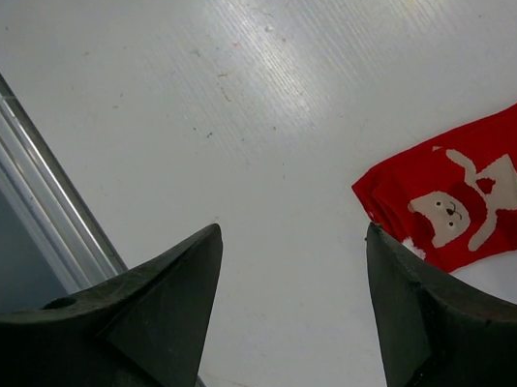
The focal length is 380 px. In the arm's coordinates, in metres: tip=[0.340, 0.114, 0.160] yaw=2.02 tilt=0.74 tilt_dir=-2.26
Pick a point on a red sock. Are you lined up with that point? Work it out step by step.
Red sock: at (511, 179)
Going straight down, the gripper lands at: (370, 173)
Offset right in the image ≈ 0.091 m
Offset up in the image ≈ 0.003 m
Image right, in the arm's axes = (cos(yaw), sin(yaw)) = (cos(2.02), sin(2.02)) = (-0.434, 0.901)
Image up, in the arm's axes = (-sin(yaw), cos(yaw)) = (-0.901, -0.434)
Move = offset right × image right + offset up × image up = 0.091 × (-0.434, 0.901) + 0.003 × (-0.901, -0.434) = (-0.042, 0.081) m
Target = tip + move = (0.340, 0.114) + (-0.042, 0.081) = (0.298, 0.195) m
Distance to move = √((-0.042)² + 0.081²) = 0.091 m
Lined up (within 0.02 m)? 0.091 ≥ 0.02, so no
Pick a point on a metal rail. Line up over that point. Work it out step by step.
Metal rail: at (46, 219)
Going straight down, the gripper lands at: (370, 173)
Offset right in the image ≈ -0.375 m
Offset up in the image ≈ -0.079 m
Image right, in the arm's axes = (cos(yaw), sin(yaw)) = (cos(2.02), sin(2.02)) = (-0.434, 0.901)
Image up, in the arm's axes = (-sin(yaw), cos(yaw)) = (-0.901, -0.434)
Move = offset right × image right + offset up × image up = -0.375 × (-0.434, 0.901) + (-0.079) × (-0.901, -0.434) = (0.234, -0.304) m
Target = tip + move = (0.340, 0.114) + (0.234, -0.304) = (0.574, -0.190) m
Distance to move = √(0.234² + (-0.304)²) = 0.384 m
Lined up to begin with (within 0.02 m)? 0.384 ≥ 0.02, so no
